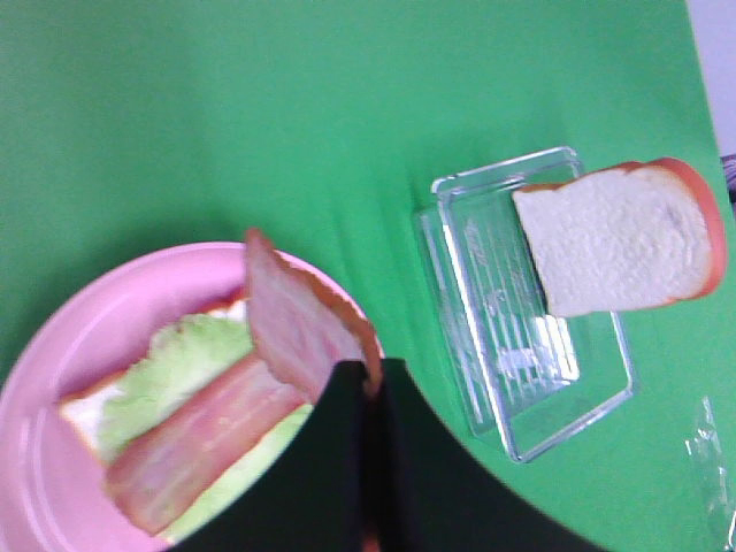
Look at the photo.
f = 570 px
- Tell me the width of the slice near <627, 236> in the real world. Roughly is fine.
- 13 centimeters
